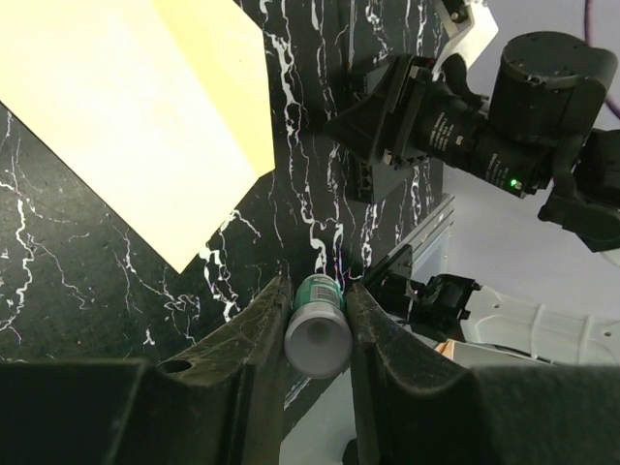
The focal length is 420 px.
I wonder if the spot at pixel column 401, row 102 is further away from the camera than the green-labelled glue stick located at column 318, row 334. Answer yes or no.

Yes.

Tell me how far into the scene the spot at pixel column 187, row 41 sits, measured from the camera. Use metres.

Its depth is about 0.293 m.

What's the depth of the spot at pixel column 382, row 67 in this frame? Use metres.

Somewhere near 0.475 m.

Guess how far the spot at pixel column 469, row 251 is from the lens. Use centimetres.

The depth is 86.0 cm.

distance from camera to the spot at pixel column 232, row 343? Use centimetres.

The camera is 8.7 cm from the spot at pixel column 232, row 343.

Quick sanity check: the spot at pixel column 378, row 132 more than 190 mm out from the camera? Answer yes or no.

Yes.

